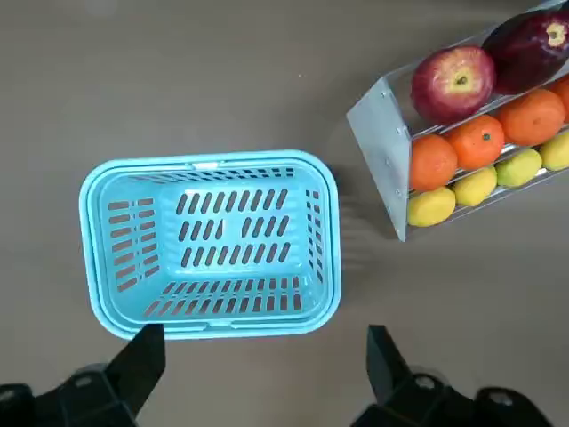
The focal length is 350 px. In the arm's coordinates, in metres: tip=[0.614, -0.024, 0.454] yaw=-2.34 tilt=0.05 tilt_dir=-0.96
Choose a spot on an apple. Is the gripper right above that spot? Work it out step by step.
Apple: pixel (453, 82)
Going straight down, the gripper lands at: (283, 226)
Error right in the picture ≈ 0.172 m
Error up in the picture ≈ 0.168 m
Picture right, in the arm's axes = (cos(yaw), sin(yaw)) = (cos(-2.34), sin(-2.34)) = (-0.696, -0.718)
Picture up, in the arm's axes = (-sin(yaw), cos(yaw)) = (0.718, -0.696)
Move = error right × picture right + error up × picture up = 0.172 × (-0.696, -0.718) + 0.168 × (0.718, -0.696) = (0.001, -0.240) m
New position = tip + move = (0.614, -0.024) + (0.001, -0.240) = (0.615, -0.264) m
Length of the move = √(0.001² + (-0.240)²) = 0.240 m
Lined up (within 0.02 m)? 0.240 ≥ 0.02, so no
